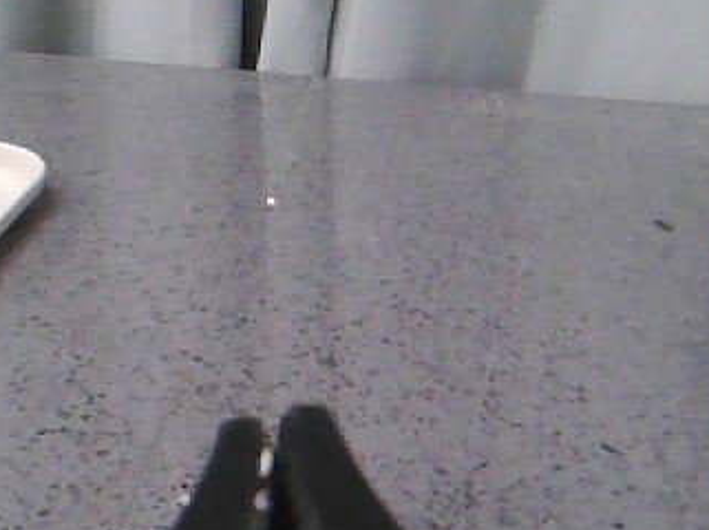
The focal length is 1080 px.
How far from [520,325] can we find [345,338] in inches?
2.43

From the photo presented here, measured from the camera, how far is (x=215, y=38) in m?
0.64

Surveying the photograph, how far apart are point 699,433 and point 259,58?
394mm

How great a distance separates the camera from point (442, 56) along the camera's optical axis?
653mm

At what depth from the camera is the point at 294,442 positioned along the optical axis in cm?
10.5

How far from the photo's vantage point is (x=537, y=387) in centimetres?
33.9

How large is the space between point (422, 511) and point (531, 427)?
0.05 metres

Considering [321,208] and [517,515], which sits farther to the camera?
[321,208]

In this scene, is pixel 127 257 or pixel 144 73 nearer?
pixel 127 257

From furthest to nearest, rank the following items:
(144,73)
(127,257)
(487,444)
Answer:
(144,73), (127,257), (487,444)

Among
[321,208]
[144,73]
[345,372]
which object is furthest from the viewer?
[144,73]

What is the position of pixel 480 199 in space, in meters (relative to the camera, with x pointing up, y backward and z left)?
(0.029, -0.479, -0.055)

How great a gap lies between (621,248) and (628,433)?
13.4 centimetres

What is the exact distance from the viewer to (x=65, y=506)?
26.9 cm

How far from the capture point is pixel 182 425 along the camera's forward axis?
30.4 cm

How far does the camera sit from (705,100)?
0.64m

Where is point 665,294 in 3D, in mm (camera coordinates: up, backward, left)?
(-10, -405, -112)

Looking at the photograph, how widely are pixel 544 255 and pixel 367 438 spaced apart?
0.495 ft

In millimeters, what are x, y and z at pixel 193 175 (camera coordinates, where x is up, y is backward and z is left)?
(40, -477, 72)

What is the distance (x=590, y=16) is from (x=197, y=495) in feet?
1.99

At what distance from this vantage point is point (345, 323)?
1.203ft

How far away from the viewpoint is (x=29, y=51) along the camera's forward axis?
2.181 ft
